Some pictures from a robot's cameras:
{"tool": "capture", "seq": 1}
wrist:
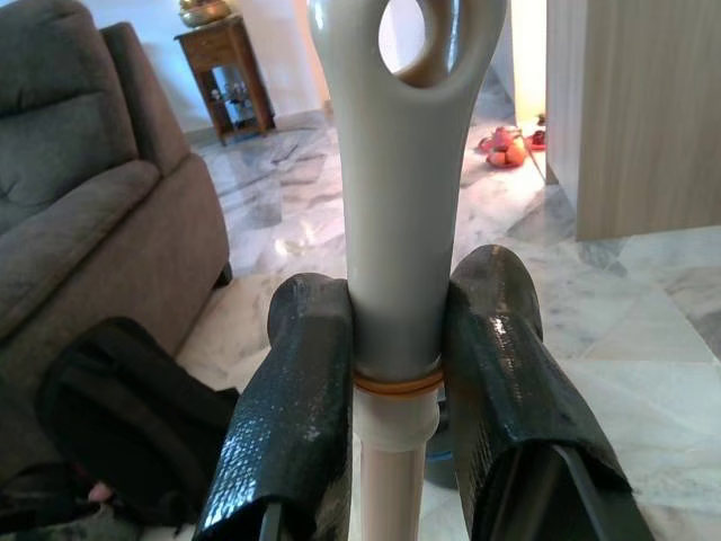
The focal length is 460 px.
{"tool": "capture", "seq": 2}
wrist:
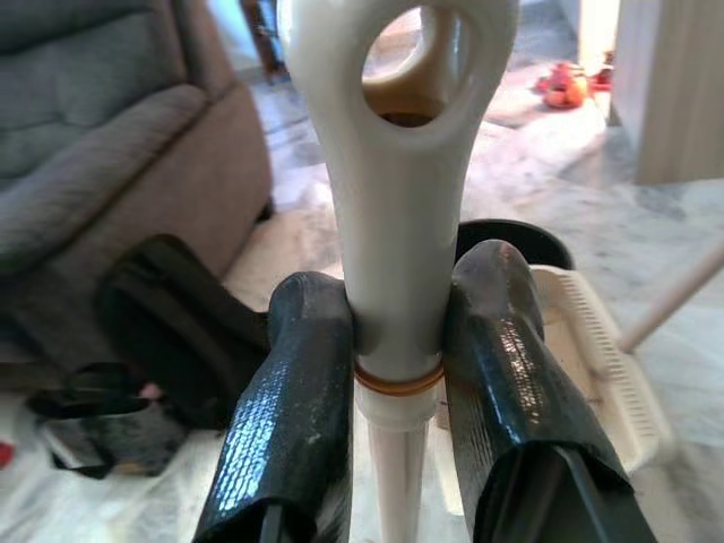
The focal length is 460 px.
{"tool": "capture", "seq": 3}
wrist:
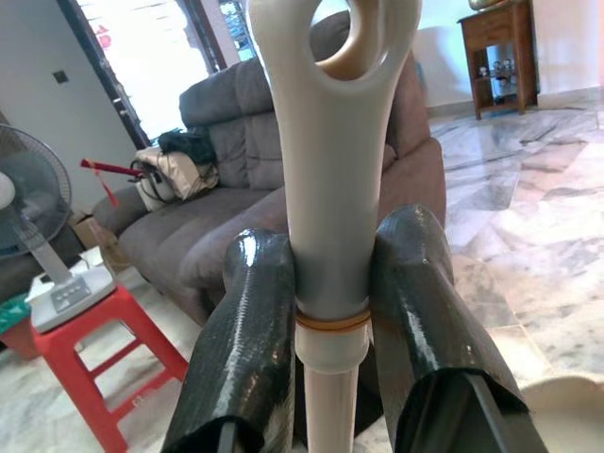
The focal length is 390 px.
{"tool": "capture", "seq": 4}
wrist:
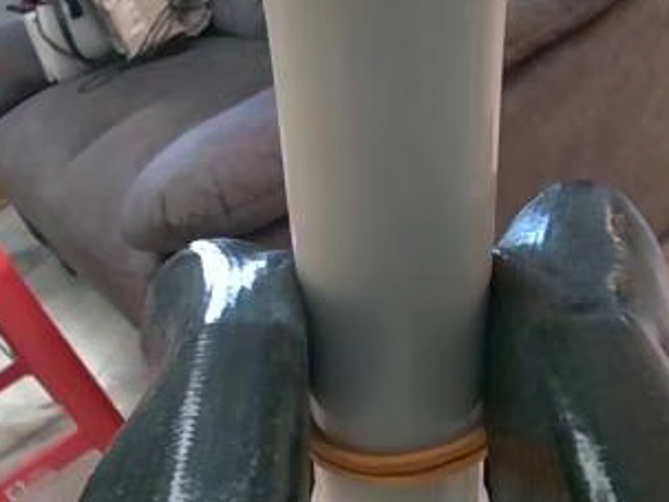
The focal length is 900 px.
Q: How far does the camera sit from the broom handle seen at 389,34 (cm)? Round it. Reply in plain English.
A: About 7 centimetres from the camera.
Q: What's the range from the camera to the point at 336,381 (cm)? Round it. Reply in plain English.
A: Close to 9 centimetres.
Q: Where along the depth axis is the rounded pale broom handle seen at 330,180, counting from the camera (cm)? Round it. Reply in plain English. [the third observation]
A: Roughly 8 centimetres from the viewpoint.
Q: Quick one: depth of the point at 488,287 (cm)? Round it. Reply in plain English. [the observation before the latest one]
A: I'd say 116 centimetres.
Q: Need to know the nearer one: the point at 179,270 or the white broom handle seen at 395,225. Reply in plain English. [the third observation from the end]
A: The white broom handle seen at 395,225 is closest.
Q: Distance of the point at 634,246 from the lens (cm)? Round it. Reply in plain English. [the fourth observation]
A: Looks like 9 centimetres.
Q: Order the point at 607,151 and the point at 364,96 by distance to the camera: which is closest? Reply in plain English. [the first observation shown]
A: The point at 364,96, by the look of it.
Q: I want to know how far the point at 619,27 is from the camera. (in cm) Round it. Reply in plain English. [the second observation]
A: Roughly 129 centimetres.
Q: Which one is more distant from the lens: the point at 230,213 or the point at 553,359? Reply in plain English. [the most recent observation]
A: Probably the point at 230,213.
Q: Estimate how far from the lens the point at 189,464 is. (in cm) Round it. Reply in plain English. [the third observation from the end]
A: 93 centimetres or so.
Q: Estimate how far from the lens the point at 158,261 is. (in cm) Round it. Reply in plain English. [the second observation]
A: That's 91 centimetres.
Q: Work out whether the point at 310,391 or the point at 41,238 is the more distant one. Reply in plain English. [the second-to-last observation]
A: The point at 41,238 is further.
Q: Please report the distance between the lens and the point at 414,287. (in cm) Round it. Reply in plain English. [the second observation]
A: Maybe 8 centimetres.
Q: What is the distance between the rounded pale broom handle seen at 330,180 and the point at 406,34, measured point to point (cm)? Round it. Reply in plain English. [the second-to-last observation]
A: It's about 3 centimetres.
